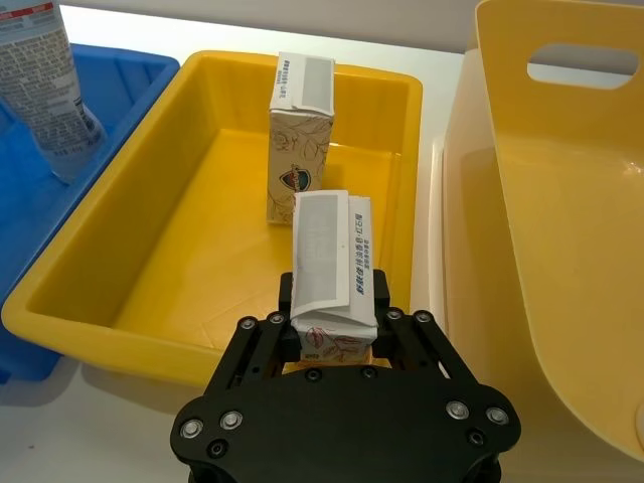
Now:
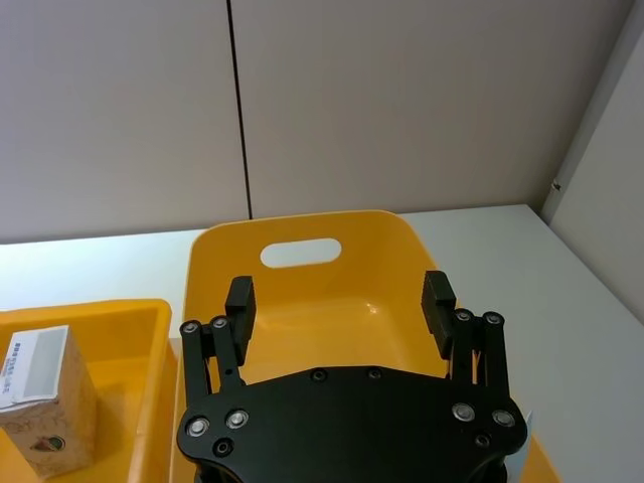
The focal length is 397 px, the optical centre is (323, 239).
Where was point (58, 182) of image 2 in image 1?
out of view
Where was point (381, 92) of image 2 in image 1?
out of view
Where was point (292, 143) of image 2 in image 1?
out of view
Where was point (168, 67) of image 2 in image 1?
out of view
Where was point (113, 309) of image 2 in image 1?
[359, 74]
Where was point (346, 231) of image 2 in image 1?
out of view
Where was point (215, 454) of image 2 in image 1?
on the gripper
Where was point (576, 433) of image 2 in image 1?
out of view
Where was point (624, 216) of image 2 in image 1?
out of view
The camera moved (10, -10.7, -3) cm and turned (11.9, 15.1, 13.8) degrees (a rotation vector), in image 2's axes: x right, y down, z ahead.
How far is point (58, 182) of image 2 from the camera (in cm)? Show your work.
Match in image 1: out of view, so can't triangulate
Depth by eye: about 43.8 cm
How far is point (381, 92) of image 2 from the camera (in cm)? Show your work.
Match in image 1: out of view, so can't triangulate
Depth by eye: about 41.1 cm
